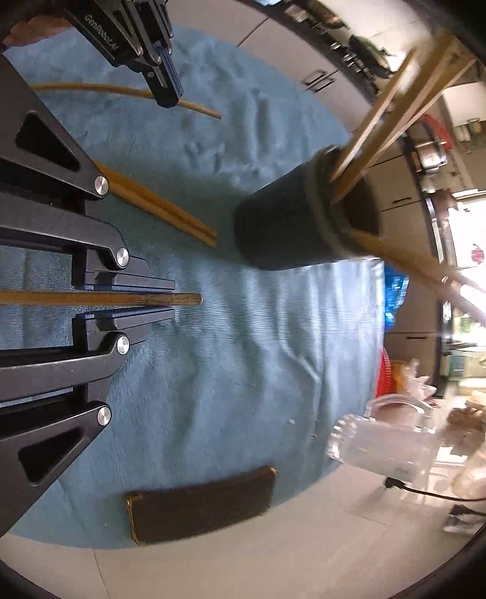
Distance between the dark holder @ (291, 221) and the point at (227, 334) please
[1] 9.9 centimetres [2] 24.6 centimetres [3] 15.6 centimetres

[1] 9.9 centimetres

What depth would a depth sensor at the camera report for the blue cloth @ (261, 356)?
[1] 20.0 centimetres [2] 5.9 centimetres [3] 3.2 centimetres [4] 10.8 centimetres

[1] 20.0 centimetres

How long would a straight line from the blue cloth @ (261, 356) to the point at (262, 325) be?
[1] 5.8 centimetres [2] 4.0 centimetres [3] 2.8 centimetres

[3] 2.8 centimetres

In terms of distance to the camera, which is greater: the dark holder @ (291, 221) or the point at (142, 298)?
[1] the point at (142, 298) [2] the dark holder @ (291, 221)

[2] the dark holder @ (291, 221)

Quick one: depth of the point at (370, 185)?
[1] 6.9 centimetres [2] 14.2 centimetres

[2] 14.2 centimetres

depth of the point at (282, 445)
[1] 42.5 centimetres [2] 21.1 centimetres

[2] 21.1 centimetres

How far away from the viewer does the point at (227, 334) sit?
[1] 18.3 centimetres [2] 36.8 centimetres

[1] 18.3 centimetres

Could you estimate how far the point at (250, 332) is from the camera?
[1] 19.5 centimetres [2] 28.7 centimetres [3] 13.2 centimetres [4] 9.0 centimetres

[1] 19.5 centimetres

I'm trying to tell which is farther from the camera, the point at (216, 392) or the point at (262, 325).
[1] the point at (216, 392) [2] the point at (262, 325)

[2] the point at (262, 325)

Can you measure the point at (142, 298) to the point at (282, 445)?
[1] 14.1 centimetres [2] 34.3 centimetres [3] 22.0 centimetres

[3] 22.0 centimetres

